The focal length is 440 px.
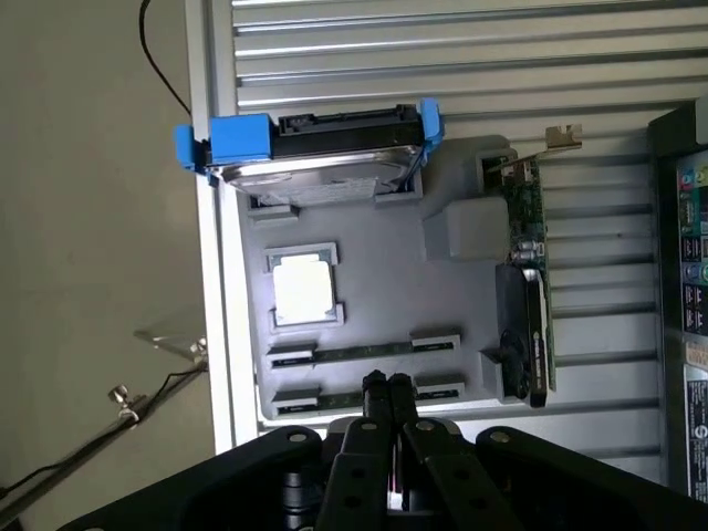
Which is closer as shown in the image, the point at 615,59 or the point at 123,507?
the point at 123,507

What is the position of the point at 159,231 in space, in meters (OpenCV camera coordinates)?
(-0.539, -0.108, 1.210)

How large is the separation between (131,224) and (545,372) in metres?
1.216

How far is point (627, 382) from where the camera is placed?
35.1 centimetres

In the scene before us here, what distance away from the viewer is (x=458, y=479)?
0.273 feet

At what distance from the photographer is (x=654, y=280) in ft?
1.141

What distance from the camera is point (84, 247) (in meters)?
1.219

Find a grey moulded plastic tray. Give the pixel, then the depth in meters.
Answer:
(376,278), 0.339 meters

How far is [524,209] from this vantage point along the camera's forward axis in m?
0.273

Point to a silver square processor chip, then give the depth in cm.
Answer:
(301,290), 32.7 cm

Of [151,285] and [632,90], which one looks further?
[151,285]

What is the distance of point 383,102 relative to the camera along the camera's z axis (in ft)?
1.139

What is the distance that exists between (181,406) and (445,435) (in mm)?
1267

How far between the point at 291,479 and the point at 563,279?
0.315 meters

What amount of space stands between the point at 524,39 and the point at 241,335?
0.328m

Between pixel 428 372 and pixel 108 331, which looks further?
pixel 108 331

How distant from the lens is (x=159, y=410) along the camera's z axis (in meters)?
1.220

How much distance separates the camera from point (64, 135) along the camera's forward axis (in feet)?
3.988

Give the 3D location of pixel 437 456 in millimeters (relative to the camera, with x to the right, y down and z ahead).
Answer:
(18, 40, 93)
